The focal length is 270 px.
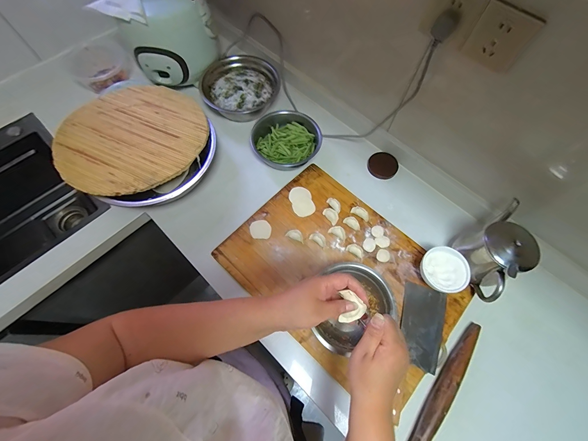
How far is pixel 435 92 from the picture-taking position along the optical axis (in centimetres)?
81.5

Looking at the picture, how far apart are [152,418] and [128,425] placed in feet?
0.06

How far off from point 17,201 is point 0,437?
1009 millimetres

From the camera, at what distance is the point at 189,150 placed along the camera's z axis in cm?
64.1

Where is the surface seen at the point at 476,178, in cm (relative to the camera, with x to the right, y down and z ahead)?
(57.3, -13.4, 84.0)

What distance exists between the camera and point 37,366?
0.22m

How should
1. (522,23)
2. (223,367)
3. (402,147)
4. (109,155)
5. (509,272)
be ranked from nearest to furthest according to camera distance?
(223,367) → (522,23) → (509,272) → (109,155) → (402,147)

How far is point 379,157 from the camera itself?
0.76 m

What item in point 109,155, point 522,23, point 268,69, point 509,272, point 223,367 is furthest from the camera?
point 268,69

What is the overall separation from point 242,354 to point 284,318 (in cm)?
46.4

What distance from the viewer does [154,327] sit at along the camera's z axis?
1.050ft

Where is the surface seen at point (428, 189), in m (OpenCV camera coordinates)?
(0.362, -0.084, 0.718)

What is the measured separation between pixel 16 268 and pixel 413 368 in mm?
898

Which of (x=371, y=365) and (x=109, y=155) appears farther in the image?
(x=109, y=155)

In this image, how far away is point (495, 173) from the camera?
0.81m

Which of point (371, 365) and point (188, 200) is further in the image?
point (188, 200)

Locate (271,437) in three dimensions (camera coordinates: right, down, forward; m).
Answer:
(-0.024, 0.228, 0.280)

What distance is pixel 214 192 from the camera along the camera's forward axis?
0.70 m

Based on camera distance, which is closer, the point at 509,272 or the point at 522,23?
the point at 522,23

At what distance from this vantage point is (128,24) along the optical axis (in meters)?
0.67

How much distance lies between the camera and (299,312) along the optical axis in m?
0.32

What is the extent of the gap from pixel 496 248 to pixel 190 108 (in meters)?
0.78

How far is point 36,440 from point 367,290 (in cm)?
52.3
